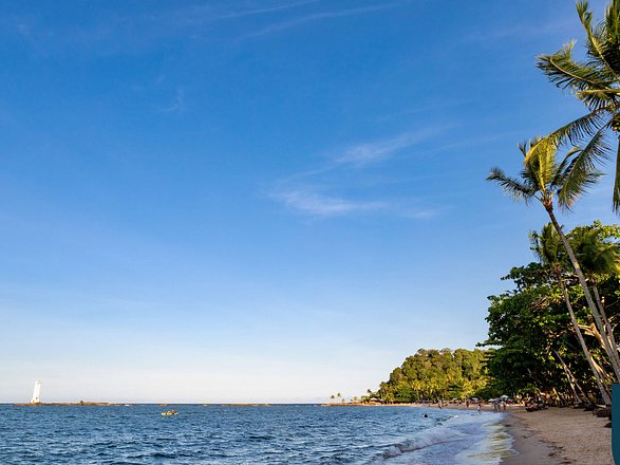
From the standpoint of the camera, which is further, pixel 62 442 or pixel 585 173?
pixel 62 442

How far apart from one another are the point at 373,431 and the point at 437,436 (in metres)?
13.3

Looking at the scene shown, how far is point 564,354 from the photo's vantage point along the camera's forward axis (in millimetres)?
35697

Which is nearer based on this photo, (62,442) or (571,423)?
(571,423)

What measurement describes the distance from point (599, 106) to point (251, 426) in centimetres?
6372

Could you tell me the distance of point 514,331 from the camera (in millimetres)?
36762

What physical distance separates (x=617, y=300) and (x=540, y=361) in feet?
30.0

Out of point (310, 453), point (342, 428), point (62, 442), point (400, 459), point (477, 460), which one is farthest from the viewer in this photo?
point (342, 428)

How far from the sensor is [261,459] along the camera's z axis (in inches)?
1000

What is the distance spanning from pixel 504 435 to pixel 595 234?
14.4m

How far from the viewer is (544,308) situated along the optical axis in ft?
97.4

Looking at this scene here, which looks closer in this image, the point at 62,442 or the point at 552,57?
the point at 552,57

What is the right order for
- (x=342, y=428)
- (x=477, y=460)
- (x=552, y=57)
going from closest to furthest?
(x=552, y=57), (x=477, y=460), (x=342, y=428)

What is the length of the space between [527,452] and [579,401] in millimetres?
32399

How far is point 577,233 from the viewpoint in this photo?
1137 inches

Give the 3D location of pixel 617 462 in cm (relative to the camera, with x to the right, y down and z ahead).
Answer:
(344, 259, 508)

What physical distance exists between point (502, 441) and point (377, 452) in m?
7.46

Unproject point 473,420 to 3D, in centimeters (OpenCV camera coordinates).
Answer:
(2184, 2521, 5984)

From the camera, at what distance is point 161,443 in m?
37.5

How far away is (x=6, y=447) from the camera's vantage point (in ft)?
111

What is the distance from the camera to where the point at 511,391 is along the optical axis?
50009 mm

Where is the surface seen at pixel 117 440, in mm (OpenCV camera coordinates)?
(-18770, 20235, 41648)

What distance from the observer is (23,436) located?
1744 inches
